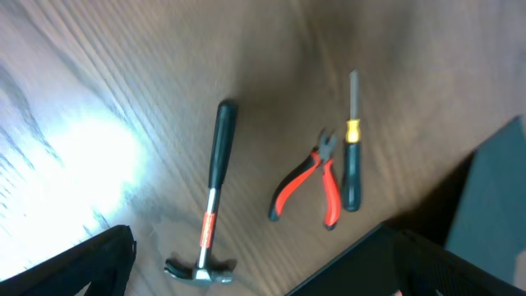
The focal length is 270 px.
- Euclidean distance, fingertips → the hammer? Report lengths in cm. No need to be exact.
- 19 cm
- Euclidean distance, fingertips → the pliers? Report lengths in cm. No need to be exact.
- 20 cm
- Euclidean distance, fingertips → the screwdriver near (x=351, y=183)? Report lengths in cm. No need to be exact.
- 21 cm
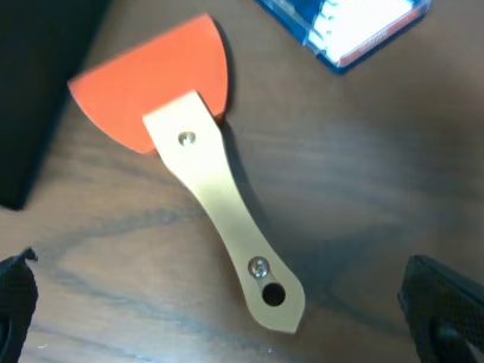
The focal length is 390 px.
- Euclidean distance, fingertips → the handle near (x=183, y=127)? Report lengths in cm. No need to be exact.
- 12 cm
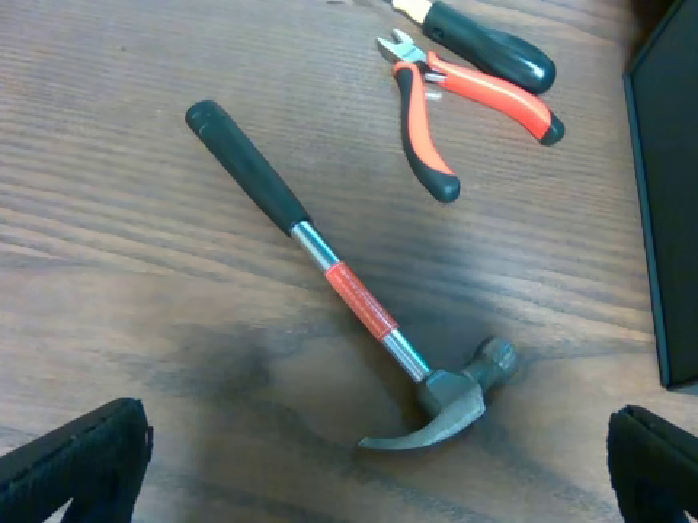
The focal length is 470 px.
- Euclidean distance, fingertips → the pliers? Report lengths in cm. No need to be exact.
- 20 cm
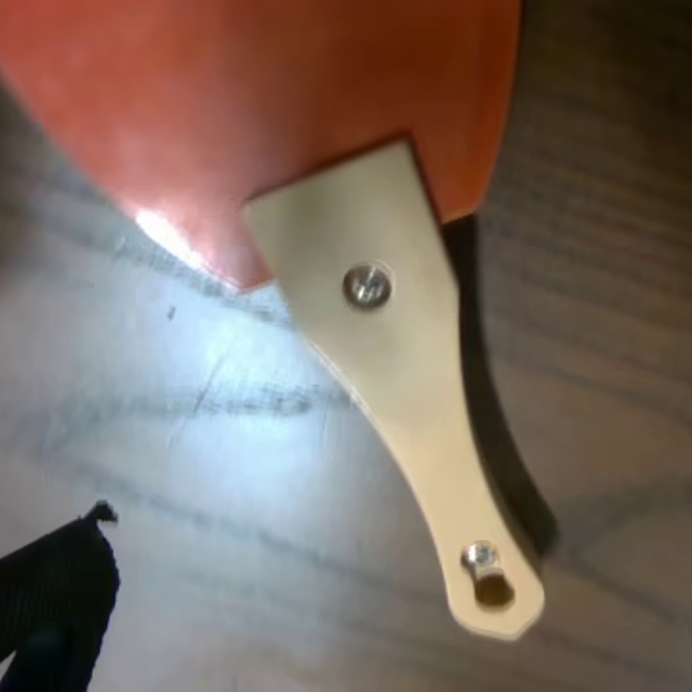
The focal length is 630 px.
- Euclidean distance, fingertips → the handle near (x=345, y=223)? Report lengths in cm. No need to be exact.
- 6 cm
